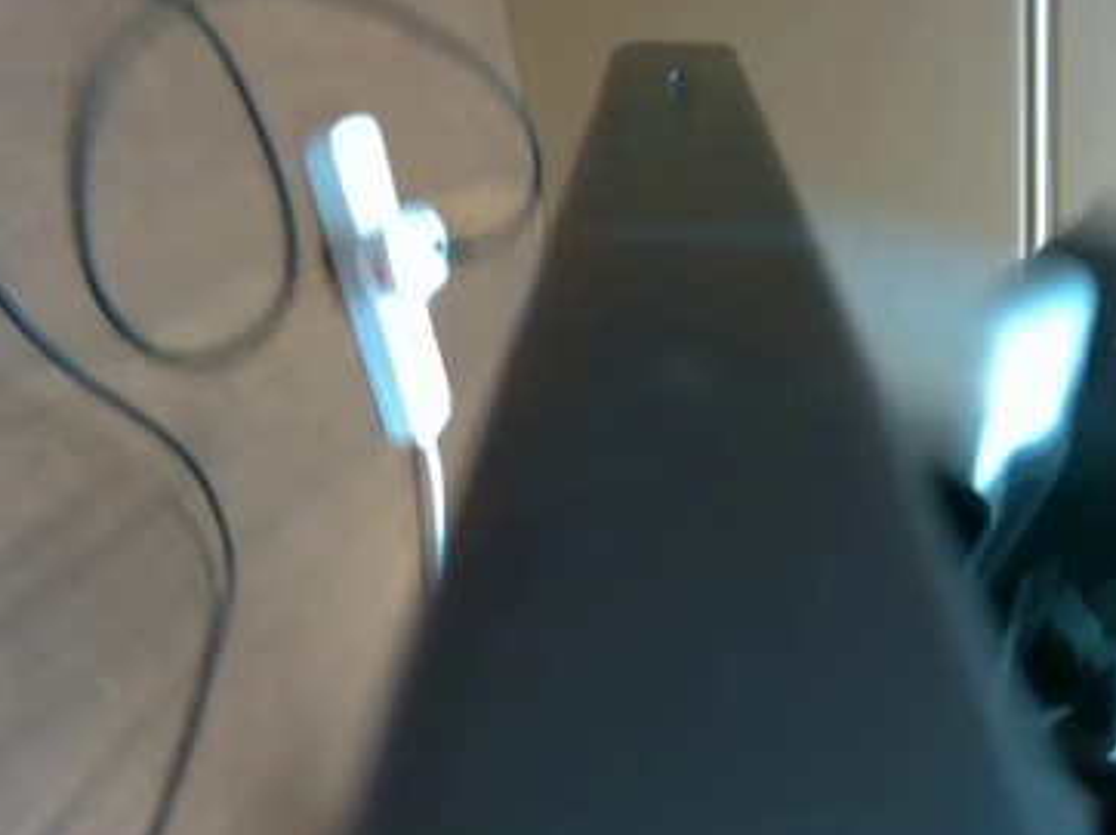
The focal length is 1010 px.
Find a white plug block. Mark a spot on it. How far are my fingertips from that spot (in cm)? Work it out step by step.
Where the fingertips would meet: at (581, 775), depth ~ 9.5 cm
White plug block: at (386, 235), depth ~ 59.7 cm
Forward = object depth - fingertip depth = 59.7 - 9.5 = 50.2 cm
Right of the fingertips ~ -12.1 cm
Down from the fingertips ~ -14.4 cm
Distance = sqrt(forward**2 + right**2 + down**2) = sqrt(50.2**2 + (-12.1)**2 + (-14.4)**2) = 53.6 cm
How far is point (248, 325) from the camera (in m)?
0.544
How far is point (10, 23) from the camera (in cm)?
40.8
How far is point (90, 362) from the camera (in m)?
0.443
